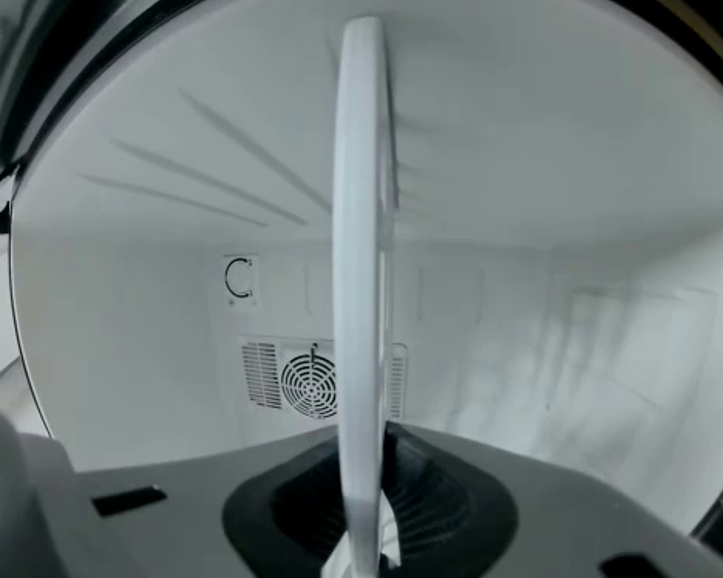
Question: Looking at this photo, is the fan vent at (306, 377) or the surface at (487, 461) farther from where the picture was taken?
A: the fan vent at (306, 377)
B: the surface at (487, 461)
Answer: A

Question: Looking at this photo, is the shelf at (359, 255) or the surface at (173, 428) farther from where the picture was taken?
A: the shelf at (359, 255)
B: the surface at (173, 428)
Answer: B

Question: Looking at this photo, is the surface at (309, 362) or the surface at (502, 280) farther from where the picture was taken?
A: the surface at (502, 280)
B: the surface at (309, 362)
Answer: B

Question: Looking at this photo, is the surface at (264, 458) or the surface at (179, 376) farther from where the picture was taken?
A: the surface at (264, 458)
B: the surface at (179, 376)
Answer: B

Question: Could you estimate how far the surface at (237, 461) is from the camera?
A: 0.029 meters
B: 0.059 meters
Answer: B

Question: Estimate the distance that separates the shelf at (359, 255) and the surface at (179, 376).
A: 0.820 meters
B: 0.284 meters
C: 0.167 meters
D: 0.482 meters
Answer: B

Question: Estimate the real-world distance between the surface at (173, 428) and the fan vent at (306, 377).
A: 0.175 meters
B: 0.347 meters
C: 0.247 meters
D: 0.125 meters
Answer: A

